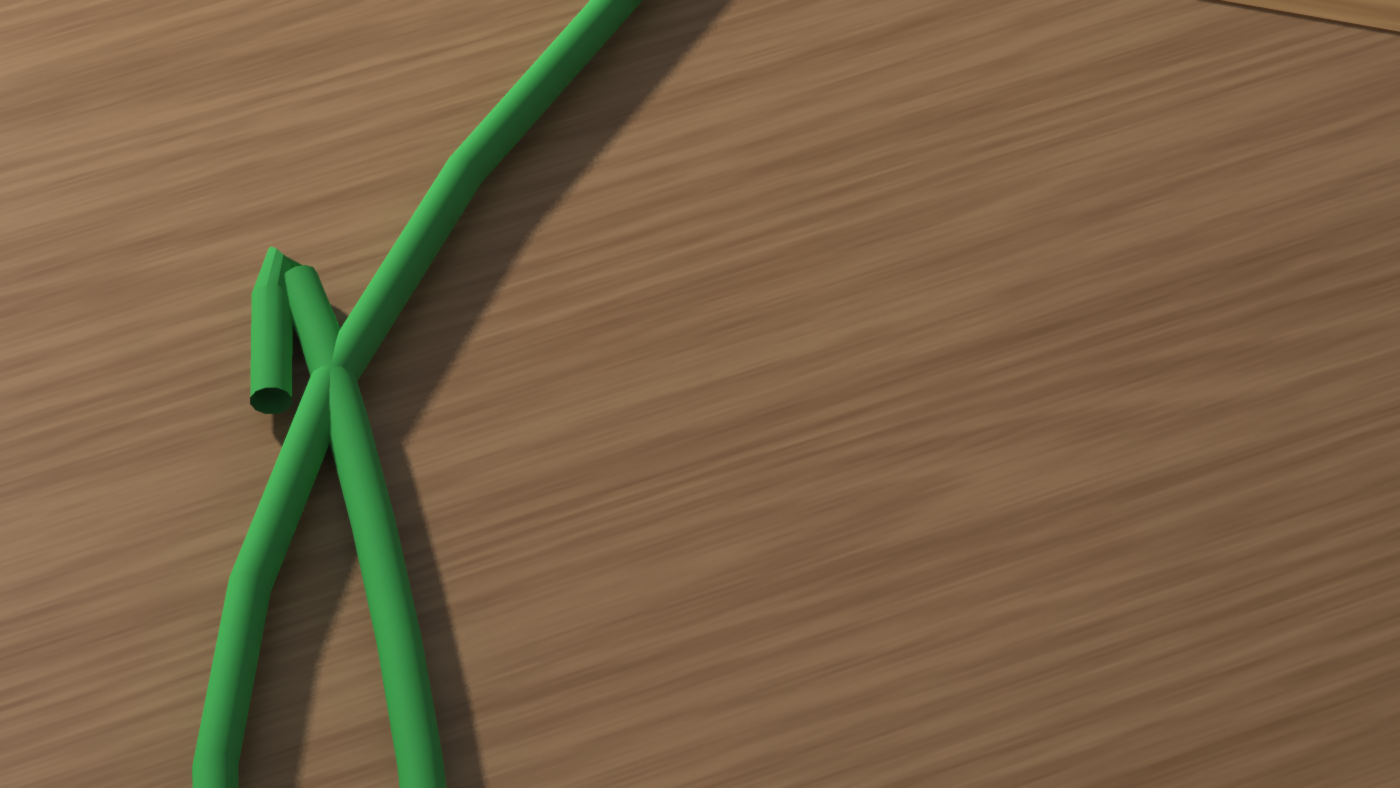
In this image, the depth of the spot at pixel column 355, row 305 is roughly 507 mm.
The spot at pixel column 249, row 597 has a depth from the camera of 474 mm.
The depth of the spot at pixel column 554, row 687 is 471 mm.
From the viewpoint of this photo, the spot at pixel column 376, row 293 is 506 mm away.
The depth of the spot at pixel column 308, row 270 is 510 mm.
